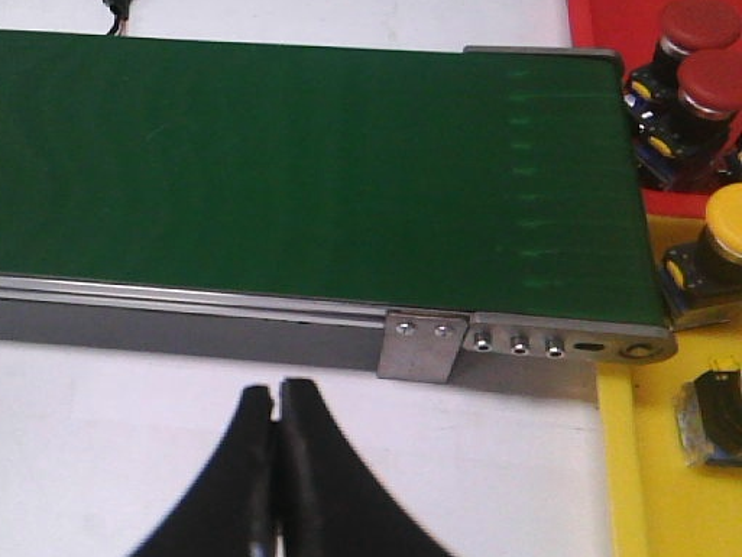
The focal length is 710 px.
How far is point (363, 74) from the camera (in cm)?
36.0
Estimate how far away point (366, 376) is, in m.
0.350
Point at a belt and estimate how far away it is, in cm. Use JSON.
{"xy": [220, 161], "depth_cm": 33.6}
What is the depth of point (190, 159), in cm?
33.7
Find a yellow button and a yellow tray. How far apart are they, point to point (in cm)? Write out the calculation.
Yellow button: at (728, 220), depth ≈ 29.7 cm
Yellow tray: at (671, 491), depth ≈ 31.3 cm
Difference across the image ≈ 11.8 cm
Depth difference = 31.3 - 29.7 = 1.6 cm
Distance = sqrt(difference across the image^2 + depth difference^2) = sqrt(11.8^2 + 1.6^2) = 11.9 cm
